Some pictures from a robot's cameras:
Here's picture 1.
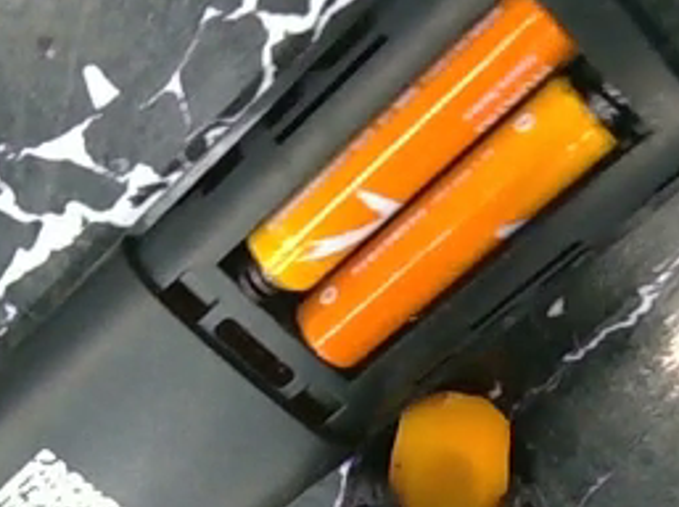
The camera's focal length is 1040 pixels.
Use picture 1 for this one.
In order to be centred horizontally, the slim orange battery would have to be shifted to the left.
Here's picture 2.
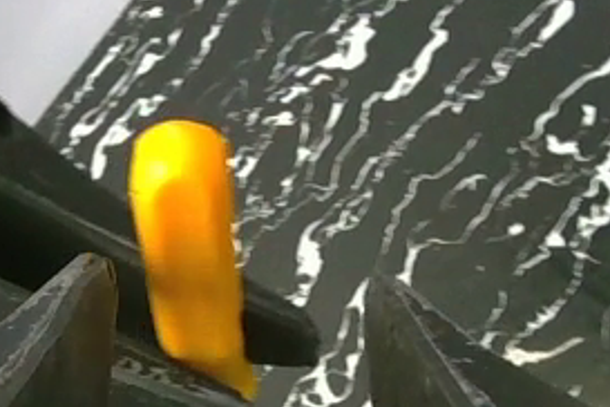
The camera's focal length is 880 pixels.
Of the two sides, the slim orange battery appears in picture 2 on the left.
